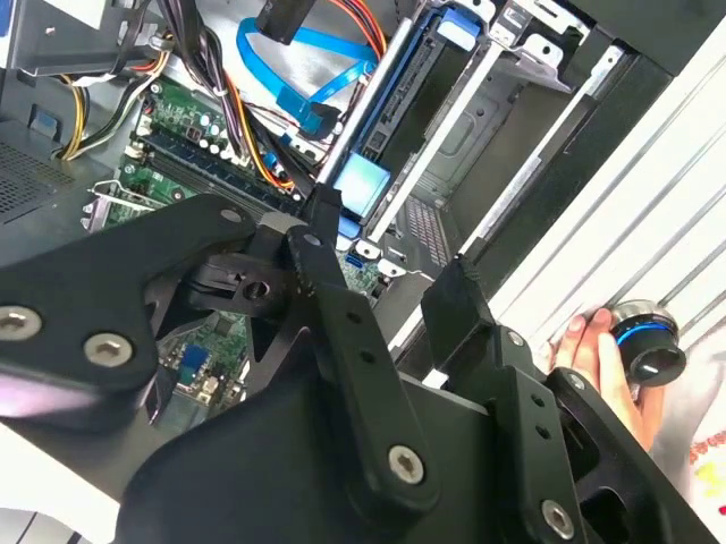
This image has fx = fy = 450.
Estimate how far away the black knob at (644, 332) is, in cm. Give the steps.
Actual span: about 7.7 cm
Edge pixels: (636, 300), (659, 386)
Span in pixels = sqrt((659 - 636)^2 + (386 - 300)^2) = 89 px
Distance = focal length * actual span / span in pixels = 450 * 7.7 / 89 = 38.9 cm
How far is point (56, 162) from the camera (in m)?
0.35
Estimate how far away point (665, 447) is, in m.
0.59
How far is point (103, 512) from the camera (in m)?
0.06
